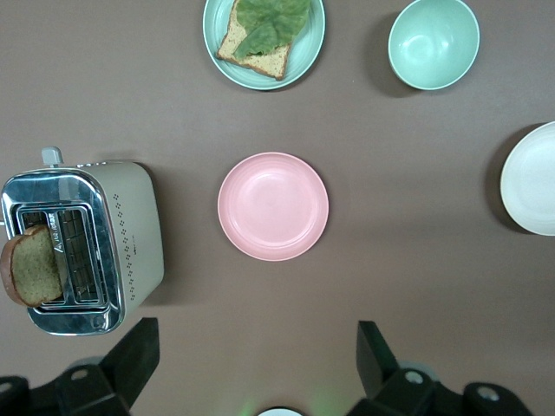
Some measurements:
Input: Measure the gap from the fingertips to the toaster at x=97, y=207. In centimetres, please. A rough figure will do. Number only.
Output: 39
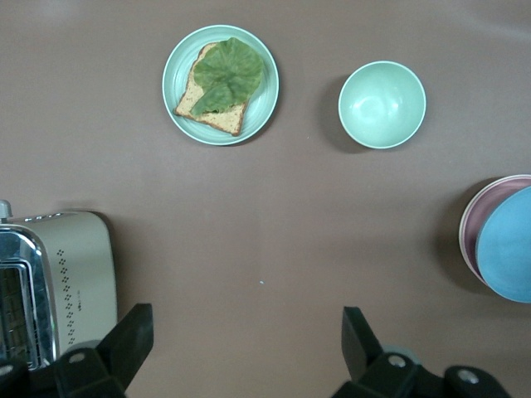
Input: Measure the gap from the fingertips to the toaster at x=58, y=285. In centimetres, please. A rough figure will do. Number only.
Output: 40
